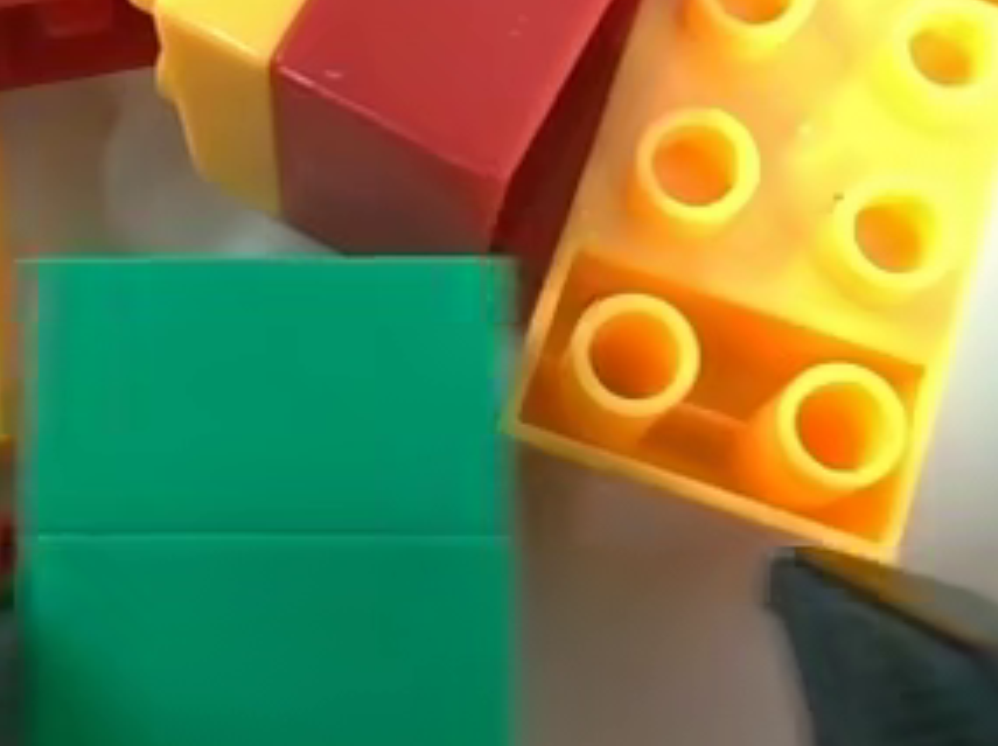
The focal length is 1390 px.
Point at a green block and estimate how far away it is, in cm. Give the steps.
Position in the image: (215, 394)
Endpoints: (29, 395), (502, 395)
Span in pixels = 502 − 29 = 473 px
Physical span ≈ 3.2 cm
Distance = focal length × physical span / span in pixels = 1390 × 3.2 / 473 = 9.4 cm
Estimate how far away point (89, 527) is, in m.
0.094
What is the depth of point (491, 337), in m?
0.095
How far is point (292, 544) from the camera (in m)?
0.094
